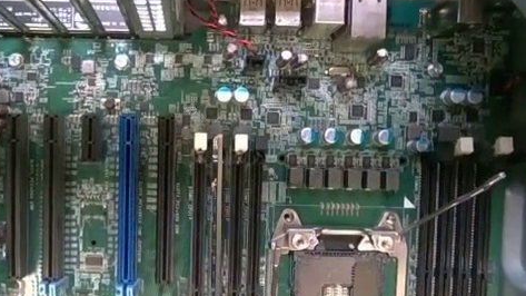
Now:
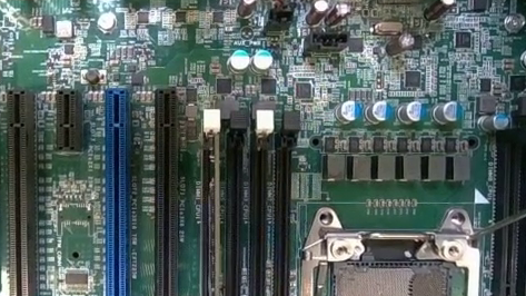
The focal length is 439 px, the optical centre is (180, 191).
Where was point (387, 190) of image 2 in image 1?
[336, 196]
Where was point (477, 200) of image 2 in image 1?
[406, 206]
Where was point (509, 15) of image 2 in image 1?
[432, 63]
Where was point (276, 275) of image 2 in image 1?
[249, 260]
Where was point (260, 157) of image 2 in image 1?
[238, 169]
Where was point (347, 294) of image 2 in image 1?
[304, 276]
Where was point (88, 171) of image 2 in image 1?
[105, 177]
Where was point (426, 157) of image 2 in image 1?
[365, 171]
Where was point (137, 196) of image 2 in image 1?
[142, 197]
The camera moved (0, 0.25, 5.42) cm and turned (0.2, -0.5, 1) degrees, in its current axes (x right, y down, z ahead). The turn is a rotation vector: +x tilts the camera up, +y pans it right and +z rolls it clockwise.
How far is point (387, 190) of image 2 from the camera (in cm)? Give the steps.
Match in image 1: (336, 196)
Lens distortion: small
Corrected for the turn = (336, 196) rotated by (-0.2, 0.5, -1) degrees = (340, 195)
Shift in x = 340 - 387 = -47 px
Pixels from centre = 340 - 180 = 160 px
Depth = (focal length * move right - pixels from centre * move ahead) / shift = (439 * 0 - 160 * 5.42) / (-47) = (0 - 867.2) / (-47) = -867.2 / (-47) = 18.5 cm
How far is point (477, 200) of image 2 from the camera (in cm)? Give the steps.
Match in image 1: (406, 206)
Lens distortion: small
Corrected for the turn = (406, 206) rotated by (-0.2, 0.5, -1) degrees = (411, 204)
Shift in x = 411 - 477 = -66 px
Pixels from centre = 411 - 180 = 231 px
Depth = (focal length * move right - pixels from centre * move ahead) / shift = (439 * 0 - 231 * 5.42) / (-66) = (0 - 1252.02) / (-66) = -1252.02 / (-66) = 19.0 cm
